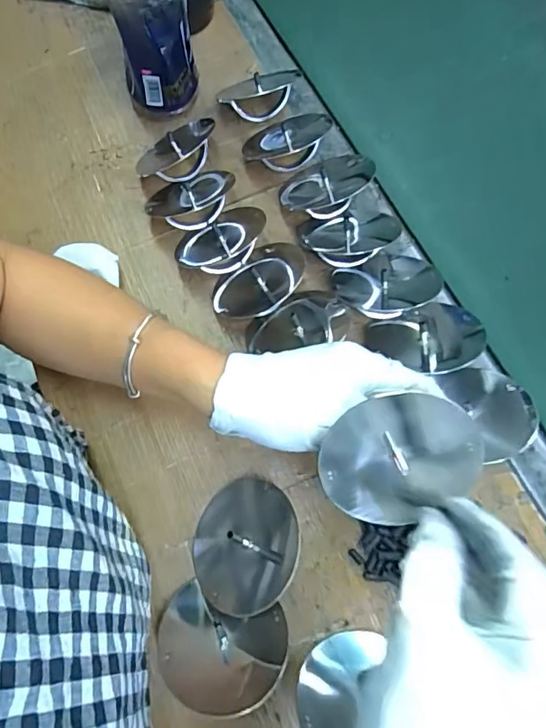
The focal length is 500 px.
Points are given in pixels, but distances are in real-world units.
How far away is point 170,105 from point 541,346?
40.6 centimetres

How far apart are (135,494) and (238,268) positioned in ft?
0.666

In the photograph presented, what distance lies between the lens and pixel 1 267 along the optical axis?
0.324 m

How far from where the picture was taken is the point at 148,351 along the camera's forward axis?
0.317m

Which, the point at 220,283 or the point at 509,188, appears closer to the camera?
the point at 220,283

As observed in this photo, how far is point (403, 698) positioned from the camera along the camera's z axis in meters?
0.251

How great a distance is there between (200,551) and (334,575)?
0.098 meters

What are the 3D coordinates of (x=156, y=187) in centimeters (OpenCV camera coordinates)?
(-11.4, -17.2, 43.7)

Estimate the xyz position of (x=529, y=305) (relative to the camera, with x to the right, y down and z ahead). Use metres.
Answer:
(0.222, -0.062, 0.482)

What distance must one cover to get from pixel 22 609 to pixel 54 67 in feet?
1.623

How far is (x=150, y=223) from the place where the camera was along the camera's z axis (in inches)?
17.03

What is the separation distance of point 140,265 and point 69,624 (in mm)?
288

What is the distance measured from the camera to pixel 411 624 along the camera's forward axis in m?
0.258

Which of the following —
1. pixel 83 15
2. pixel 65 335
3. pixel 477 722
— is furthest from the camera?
pixel 83 15

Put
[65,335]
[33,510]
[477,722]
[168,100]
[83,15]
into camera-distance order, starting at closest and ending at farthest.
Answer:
1. [33,510]
2. [477,722]
3. [65,335]
4. [168,100]
5. [83,15]

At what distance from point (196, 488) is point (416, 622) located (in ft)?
0.636

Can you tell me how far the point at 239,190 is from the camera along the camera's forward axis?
44.6cm

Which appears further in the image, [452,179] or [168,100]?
[452,179]

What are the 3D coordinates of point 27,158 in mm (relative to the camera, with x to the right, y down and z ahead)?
(-249, -208, 437)

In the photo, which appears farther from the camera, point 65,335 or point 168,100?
point 168,100

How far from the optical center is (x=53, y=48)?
0.447 m

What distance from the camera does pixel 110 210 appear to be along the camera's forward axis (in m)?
0.436

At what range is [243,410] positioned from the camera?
0.961ft
